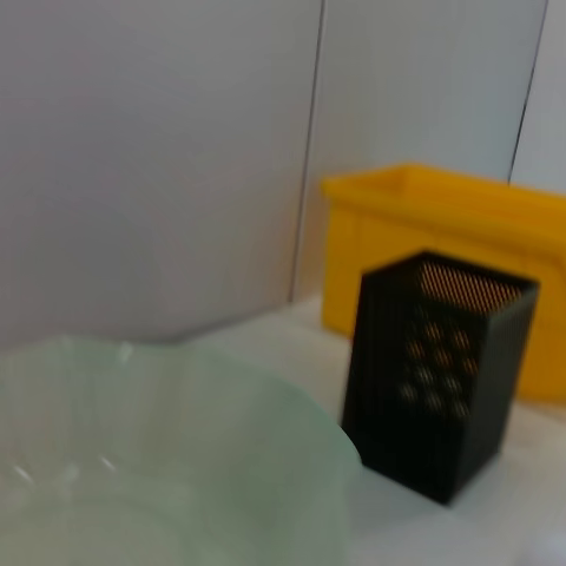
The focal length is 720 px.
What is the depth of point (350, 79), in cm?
57.1
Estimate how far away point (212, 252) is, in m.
0.51
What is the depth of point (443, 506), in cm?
36.4
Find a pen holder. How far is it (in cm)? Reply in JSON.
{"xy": [441, 370], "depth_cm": 34.7}
